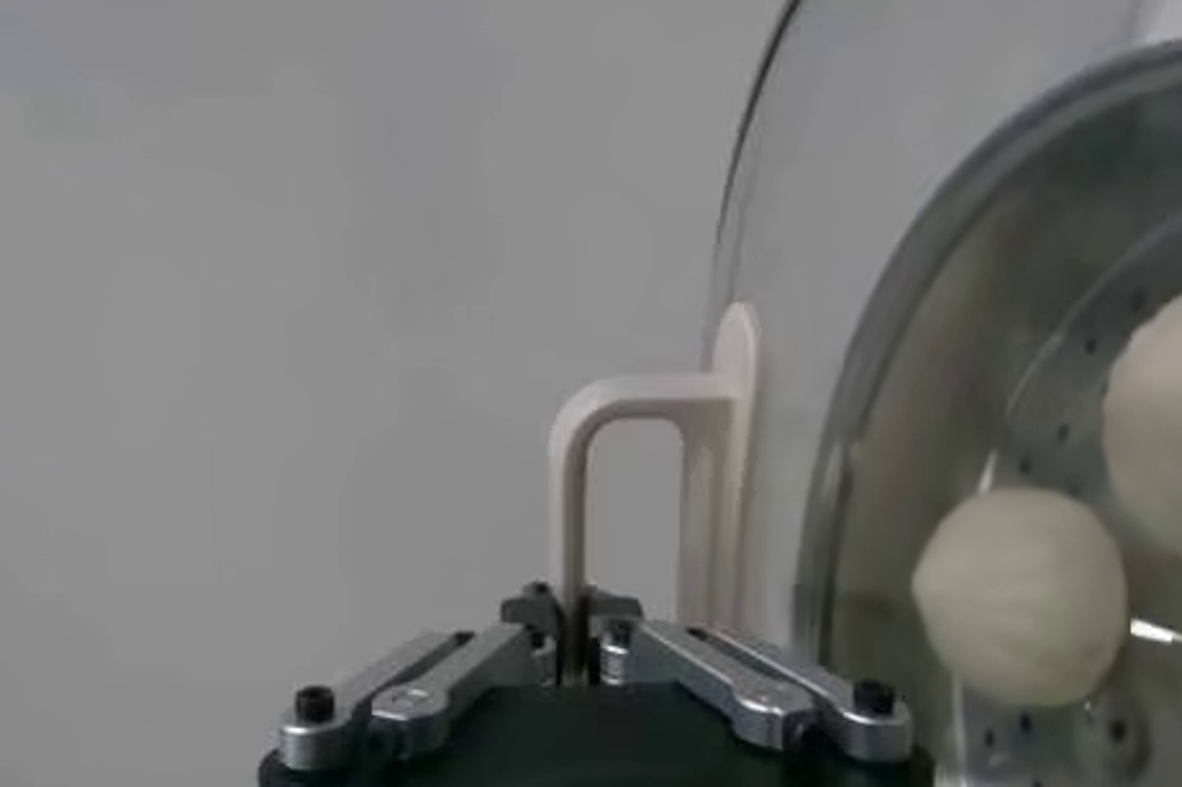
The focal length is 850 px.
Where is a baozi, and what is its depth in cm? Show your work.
Pixel: (1021, 596)
Edge pixels: (977, 690), (1071, 502)
Size in pixels = sqrt((1071 - 977)^2 + (690 - 502)^2) = 210 px
Real size: about 7.4 cm
Distance from the camera = focal length * real size / size in pixels = 850 * 7.4 / 210 = 30.0 cm
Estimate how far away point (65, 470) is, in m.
0.590
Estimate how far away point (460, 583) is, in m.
0.576
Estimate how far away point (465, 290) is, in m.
0.547
